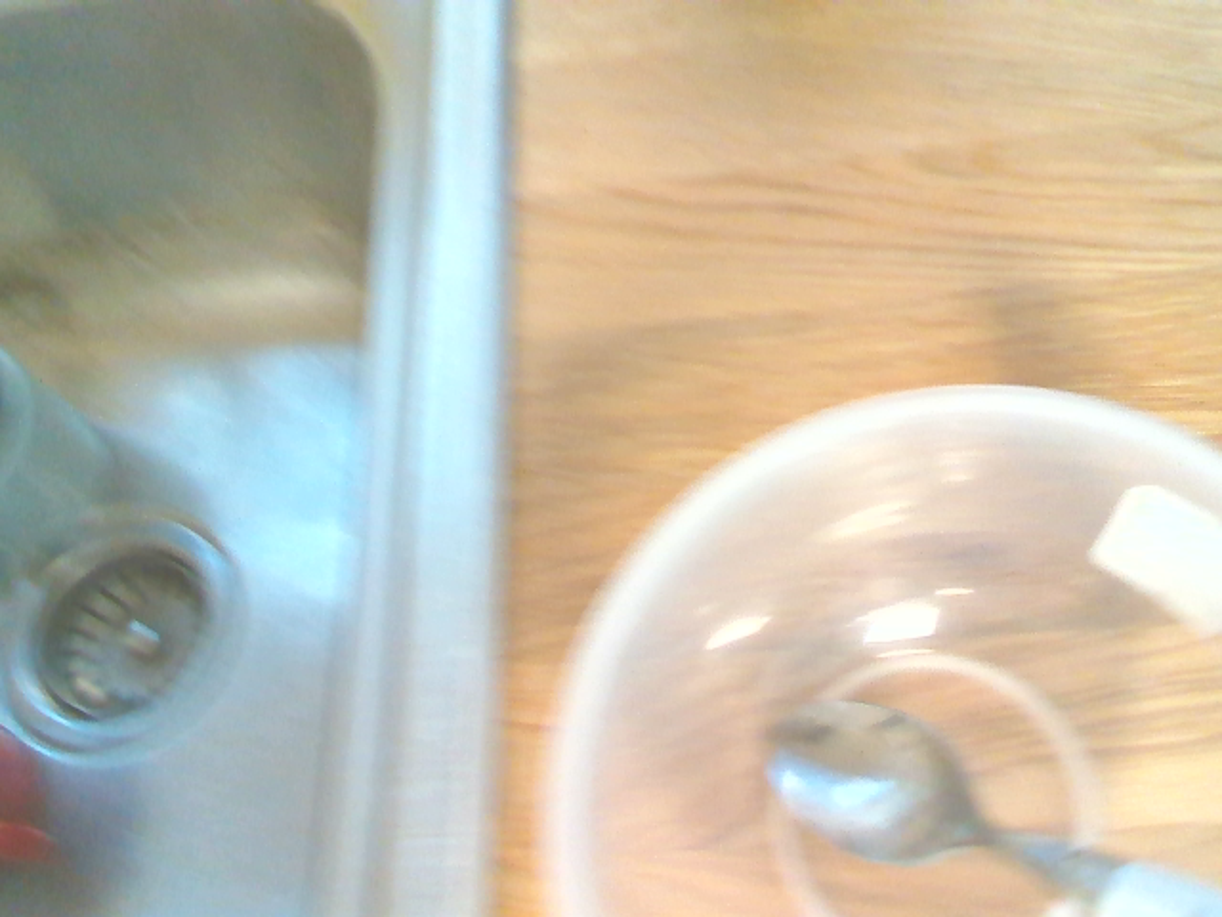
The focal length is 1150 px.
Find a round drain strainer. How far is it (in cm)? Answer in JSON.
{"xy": [125, 625], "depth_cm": 54.9}
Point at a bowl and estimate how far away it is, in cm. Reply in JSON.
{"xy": [978, 558], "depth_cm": 31.5}
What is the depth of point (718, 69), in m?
0.387
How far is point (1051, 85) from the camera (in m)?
0.366
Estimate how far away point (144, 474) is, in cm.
56.3
